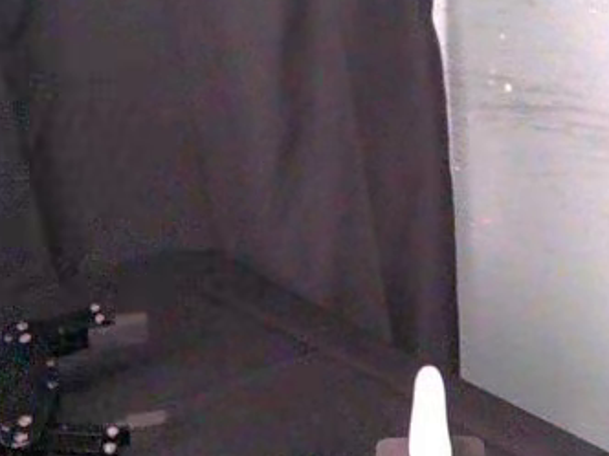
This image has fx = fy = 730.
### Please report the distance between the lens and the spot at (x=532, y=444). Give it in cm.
48.3 cm

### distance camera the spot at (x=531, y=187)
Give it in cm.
84.9 cm

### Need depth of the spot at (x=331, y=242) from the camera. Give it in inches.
38.2 in

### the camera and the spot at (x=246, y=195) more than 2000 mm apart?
No

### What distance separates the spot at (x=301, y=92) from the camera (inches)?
35.5 in

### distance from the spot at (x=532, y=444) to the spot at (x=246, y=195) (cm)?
53.9 cm

